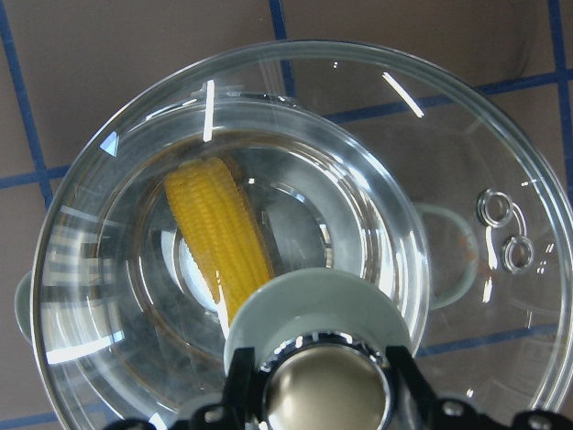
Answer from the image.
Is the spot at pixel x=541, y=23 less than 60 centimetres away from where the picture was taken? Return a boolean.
true
